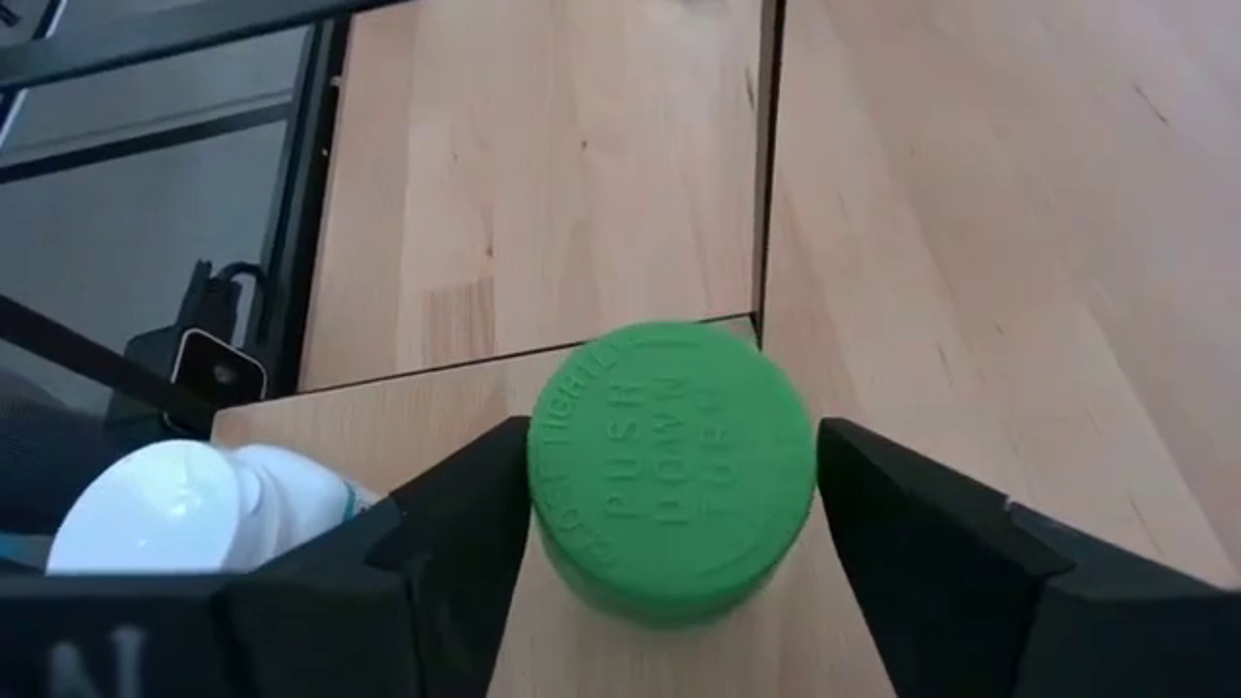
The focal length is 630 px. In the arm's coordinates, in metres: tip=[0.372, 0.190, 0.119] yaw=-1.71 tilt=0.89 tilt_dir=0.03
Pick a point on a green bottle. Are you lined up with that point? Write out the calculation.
Green bottle: pixel (669, 472)
Spot straight below the gripper: (681, 454)
Error right in the image ≈ 0.000 m
Error up in the image ≈ -0.009 m
Image right, in the arm's axes = (cos(yaw), sin(yaw)) = (cos(-1.71), sin(-1.71)) = (-0.139, -0.990)
Image up, in the arm's axes = (-sin(yaw), cos(yaw)) = (0.990, -0.139)
Move = error right · image right + error up · image up = 0.000 · (-0.139, -0.990) + (-0.009) · (0.990, -0.139) = (-0.009, 0.001) m
New position = tip + move = (0.372, 0.190) + (-0.009, 0.001) = (0.363, 0.191) m
Length of the move = √((-0.009)² + 0.001²) = 0.009 m
Lined up (within 0.02 m)? 0.009 < 0.02, so yes
